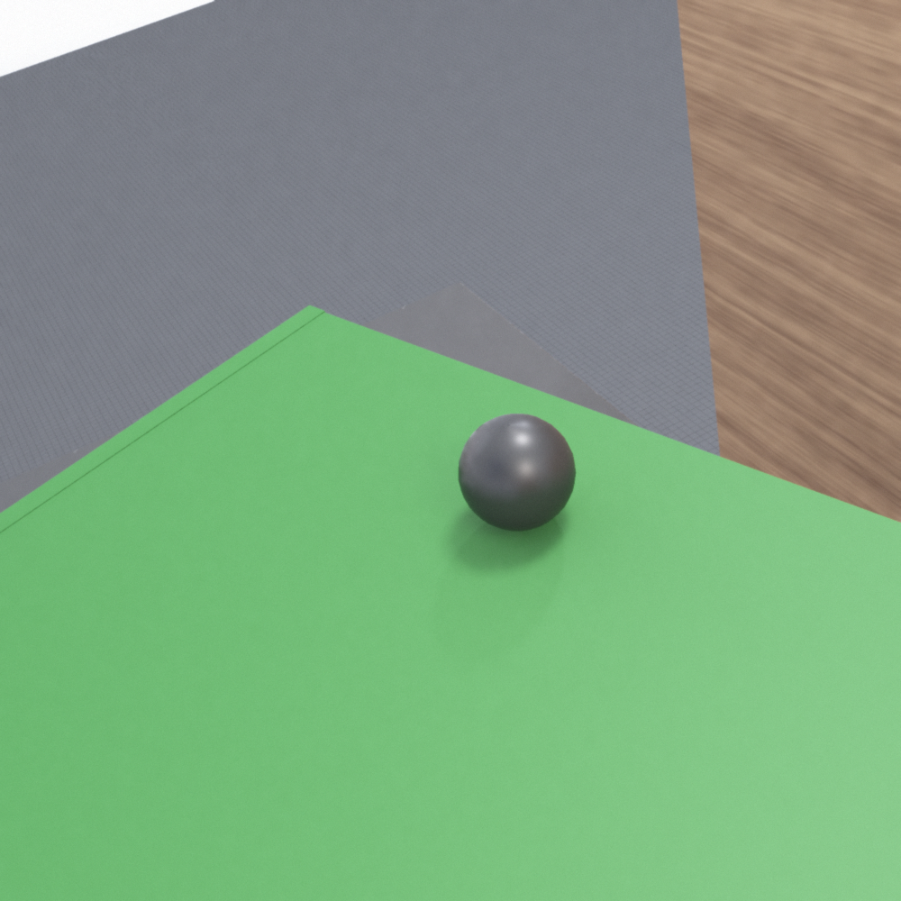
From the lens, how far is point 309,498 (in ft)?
1.626

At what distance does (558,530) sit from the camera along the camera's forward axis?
454mm

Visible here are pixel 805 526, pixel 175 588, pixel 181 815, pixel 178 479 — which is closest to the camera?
pixel 181 815

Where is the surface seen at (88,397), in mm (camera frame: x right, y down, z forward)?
(-728, -106, 2685)

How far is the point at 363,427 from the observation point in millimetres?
525

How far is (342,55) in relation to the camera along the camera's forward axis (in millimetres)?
3961

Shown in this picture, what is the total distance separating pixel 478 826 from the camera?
1.194 ft

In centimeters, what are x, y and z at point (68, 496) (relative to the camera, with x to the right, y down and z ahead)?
(-15.1, 1.8, 52.8)

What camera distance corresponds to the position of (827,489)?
1.163m

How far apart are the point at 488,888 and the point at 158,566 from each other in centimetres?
19.1

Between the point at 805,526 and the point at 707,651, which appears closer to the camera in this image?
the point at 707,651

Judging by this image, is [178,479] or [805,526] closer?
[805,526]

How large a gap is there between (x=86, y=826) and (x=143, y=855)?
0.93 inches

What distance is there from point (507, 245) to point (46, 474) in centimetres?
197.8

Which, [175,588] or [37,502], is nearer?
[175,588]

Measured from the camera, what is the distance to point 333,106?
11.993ft

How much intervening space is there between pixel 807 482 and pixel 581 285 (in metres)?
1.512

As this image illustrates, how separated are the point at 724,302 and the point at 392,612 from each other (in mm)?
812

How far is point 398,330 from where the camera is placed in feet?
3.369

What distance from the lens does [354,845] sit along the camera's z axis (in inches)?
14.45

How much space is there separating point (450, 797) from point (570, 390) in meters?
0.569

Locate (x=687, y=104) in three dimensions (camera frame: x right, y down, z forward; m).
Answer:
(0.196, -0.285, 1.100)

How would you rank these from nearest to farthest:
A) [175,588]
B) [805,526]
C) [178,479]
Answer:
[805,526], [175,588], [178,479]
